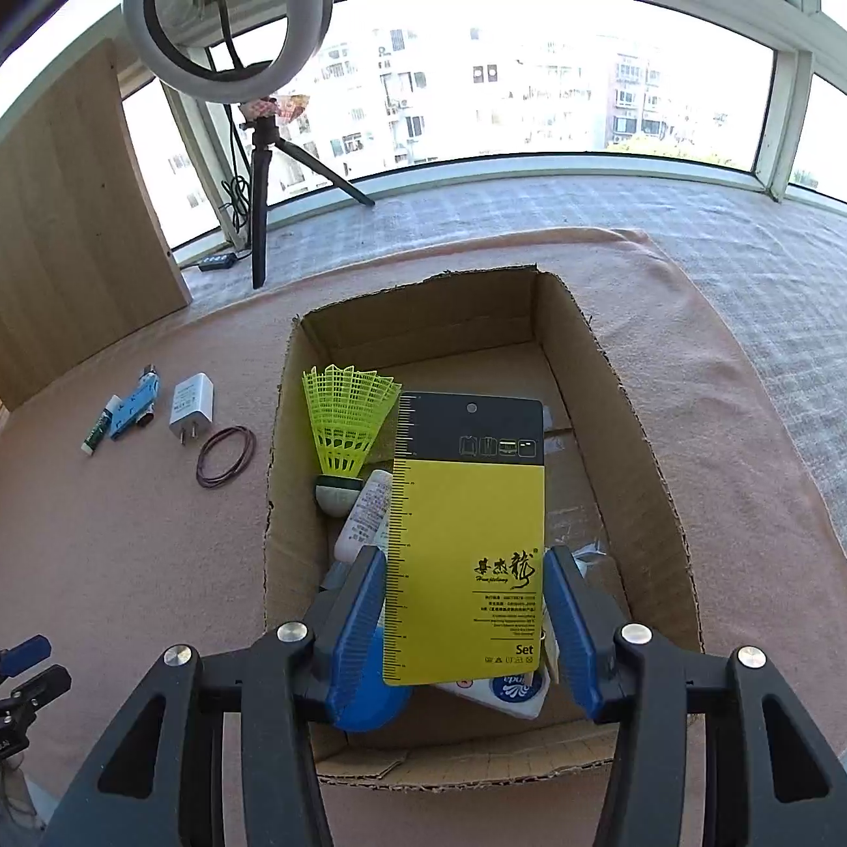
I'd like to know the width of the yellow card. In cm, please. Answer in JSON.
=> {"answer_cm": 4.9}
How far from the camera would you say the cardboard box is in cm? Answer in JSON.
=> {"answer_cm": 17.9}
